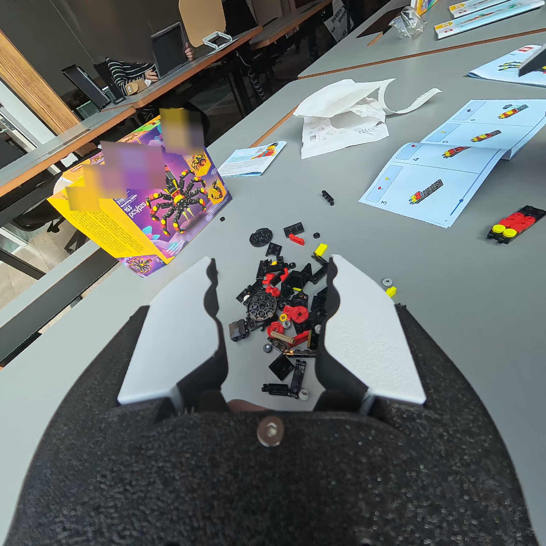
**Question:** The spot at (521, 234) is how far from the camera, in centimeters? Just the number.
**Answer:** 19.9

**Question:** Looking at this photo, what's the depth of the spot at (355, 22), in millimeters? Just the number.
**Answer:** 3089

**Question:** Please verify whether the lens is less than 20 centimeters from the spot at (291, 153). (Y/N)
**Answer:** N

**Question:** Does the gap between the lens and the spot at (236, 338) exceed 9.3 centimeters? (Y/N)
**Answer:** Y

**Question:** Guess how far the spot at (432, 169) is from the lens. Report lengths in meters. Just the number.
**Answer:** 0.258

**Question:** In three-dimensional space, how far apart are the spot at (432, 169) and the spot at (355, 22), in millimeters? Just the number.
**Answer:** 4418

